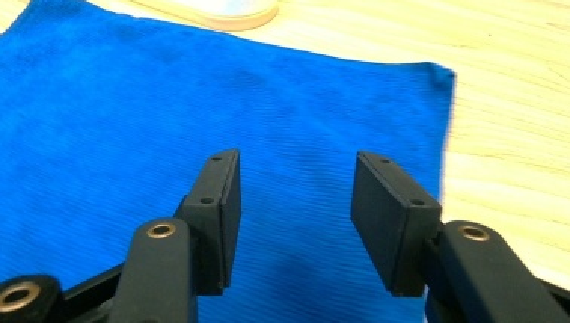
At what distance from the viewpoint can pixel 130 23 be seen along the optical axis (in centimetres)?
22.7

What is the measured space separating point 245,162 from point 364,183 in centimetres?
8.2

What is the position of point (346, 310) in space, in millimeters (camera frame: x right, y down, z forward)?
(24, 58, 127)

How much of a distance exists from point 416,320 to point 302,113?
11.3 cm

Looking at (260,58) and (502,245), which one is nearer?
(502,245)

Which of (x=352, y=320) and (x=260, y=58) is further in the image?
(x=260, y=58)

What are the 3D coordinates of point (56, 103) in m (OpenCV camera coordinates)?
(-0.134, -0.034, 0.185)

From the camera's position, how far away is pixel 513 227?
149 mm

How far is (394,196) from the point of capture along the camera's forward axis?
0.261ft

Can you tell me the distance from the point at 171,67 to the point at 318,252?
147mm

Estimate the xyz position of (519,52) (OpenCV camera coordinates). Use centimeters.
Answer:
(16.0, -7.5, 23.1)

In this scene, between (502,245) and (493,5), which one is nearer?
(502,245)

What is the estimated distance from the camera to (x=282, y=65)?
0.685 feet

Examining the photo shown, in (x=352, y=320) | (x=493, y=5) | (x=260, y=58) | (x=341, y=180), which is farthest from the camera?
(x=493, y=5)

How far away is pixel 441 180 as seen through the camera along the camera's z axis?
0.16 metres

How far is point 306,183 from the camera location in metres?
0.16

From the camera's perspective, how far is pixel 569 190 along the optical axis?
162mm

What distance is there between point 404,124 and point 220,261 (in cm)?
13.9

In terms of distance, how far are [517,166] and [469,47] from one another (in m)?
0.10

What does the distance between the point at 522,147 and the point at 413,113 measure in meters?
0.06

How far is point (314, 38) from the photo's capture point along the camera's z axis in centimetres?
23.4

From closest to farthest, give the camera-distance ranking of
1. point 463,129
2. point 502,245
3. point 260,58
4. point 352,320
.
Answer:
point 502,245, point 352,320, point 463,129, point 260,58

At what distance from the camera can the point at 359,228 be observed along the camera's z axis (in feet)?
0.33
